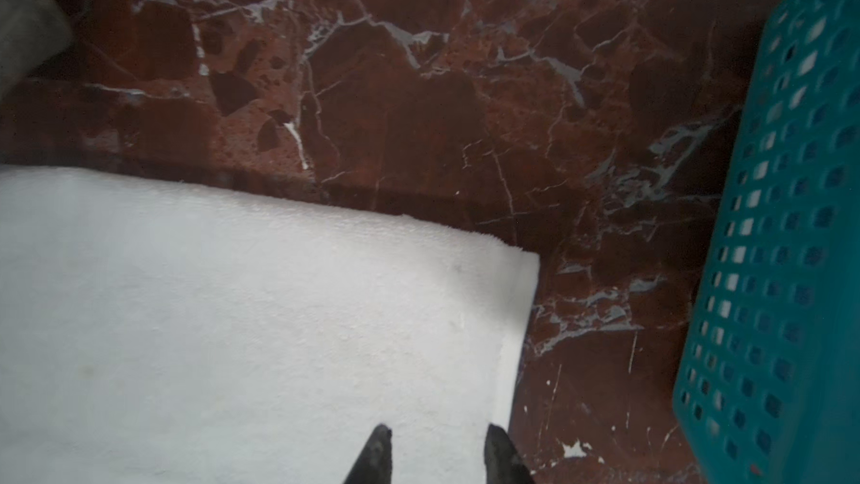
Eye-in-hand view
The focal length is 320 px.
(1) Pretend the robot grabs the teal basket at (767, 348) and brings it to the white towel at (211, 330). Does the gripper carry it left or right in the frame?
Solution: left
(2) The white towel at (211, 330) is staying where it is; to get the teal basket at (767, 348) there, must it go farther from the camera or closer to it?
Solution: farther
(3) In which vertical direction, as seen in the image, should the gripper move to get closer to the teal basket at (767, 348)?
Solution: up
